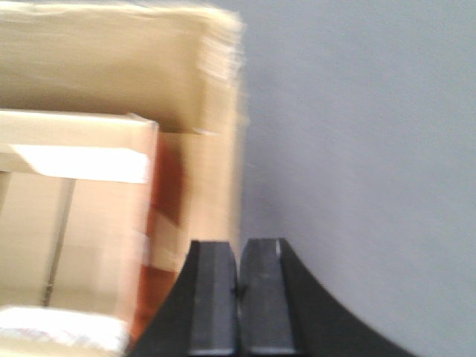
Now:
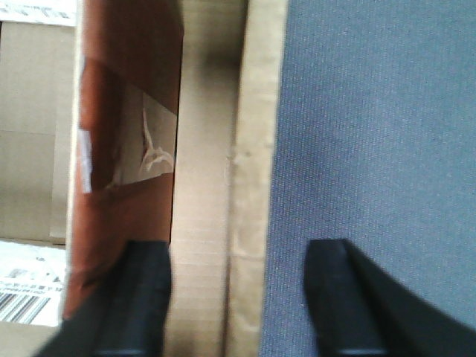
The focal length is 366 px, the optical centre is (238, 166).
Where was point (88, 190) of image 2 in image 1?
[145, 259]
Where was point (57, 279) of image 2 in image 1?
[106, 330]
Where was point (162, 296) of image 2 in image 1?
on the gripper
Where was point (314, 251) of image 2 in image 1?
on the gripper
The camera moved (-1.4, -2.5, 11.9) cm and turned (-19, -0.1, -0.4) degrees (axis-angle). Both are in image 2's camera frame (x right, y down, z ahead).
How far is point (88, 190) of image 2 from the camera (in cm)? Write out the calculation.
Match in image 1: (145, 259)
Lens distortion: small
Without the rotation = (145, 259) rotated by (19, 0.1, 0.4) degrees = (148, 135)
Parallax in x = 148 - 88 = 60 px
Pixels from centre = 148 - 238 = -90 px
Depth = (focal length * move right - pixels from centre * move ahead) / parallax = (366 * (-1.4) - (-90) * 11.9) / 60 = (-512.4 - (-1071)) / 60 = 558.6 / 60 = 9.3 cm
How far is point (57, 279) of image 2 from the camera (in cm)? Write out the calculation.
Match in image 1: (106, 330)
Lens distortion: small
Without the rotation = (106, 330) rotated by (19, 0.1, 0.4) degrees = (117, 198)
Parallax in y = 198 - 279 = -81 px
Pixels from centre = 198 - 166 = 32 px
Depth = (focal length * move down - pixels from centre * move ahead) / parallax = (366 * (-2.5) - 32 * 11.9) / (-81) = (-915 - 380.8) / (-81) = -1295.8 / (-81) = 16.0 cm
